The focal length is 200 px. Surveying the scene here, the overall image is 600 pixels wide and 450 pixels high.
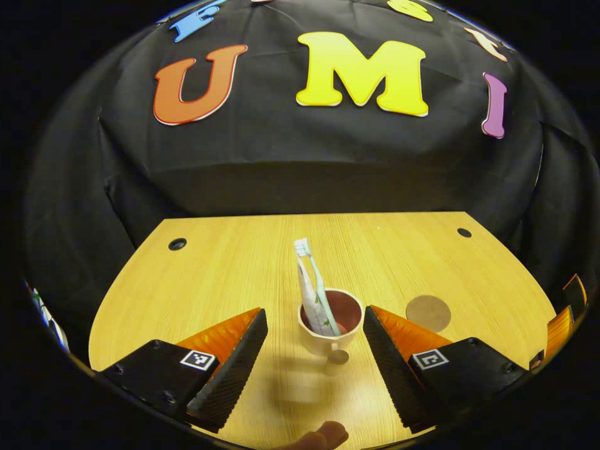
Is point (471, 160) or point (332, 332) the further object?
point (471, 160)

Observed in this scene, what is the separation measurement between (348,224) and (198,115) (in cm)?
50.6

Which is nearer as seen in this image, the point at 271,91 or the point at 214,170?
the point at 271,91

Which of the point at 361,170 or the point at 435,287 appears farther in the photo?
the point at 361,170

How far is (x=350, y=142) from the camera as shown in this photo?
16.50 inches

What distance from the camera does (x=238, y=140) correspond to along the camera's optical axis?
41.6 cm

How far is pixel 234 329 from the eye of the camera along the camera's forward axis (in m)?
0.105

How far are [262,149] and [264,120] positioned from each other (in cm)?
8.0

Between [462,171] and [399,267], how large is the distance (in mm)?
424

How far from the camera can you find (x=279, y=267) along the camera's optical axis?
0.375 metres

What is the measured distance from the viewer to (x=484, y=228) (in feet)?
1.527

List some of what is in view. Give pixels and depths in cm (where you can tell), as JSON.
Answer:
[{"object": "toothbrush", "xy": [304, 249]}, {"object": "toothpaste tube", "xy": [310, 294]}, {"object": "wooden desk", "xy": [221, 275], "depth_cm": 35.4}, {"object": "beige cup", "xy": [321, 340], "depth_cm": 16.9}, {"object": "round brown coaster", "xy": [428, 313], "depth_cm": 25.2}]

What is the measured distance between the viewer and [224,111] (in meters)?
0.382

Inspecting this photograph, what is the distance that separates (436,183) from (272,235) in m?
0.492

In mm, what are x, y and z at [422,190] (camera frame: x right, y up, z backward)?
(348, 115, -490)

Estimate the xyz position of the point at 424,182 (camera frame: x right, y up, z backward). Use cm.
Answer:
(34.6, 13.9, -47.4)

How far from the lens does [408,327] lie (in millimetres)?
95

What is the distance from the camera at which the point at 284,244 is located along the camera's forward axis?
17.26 inches
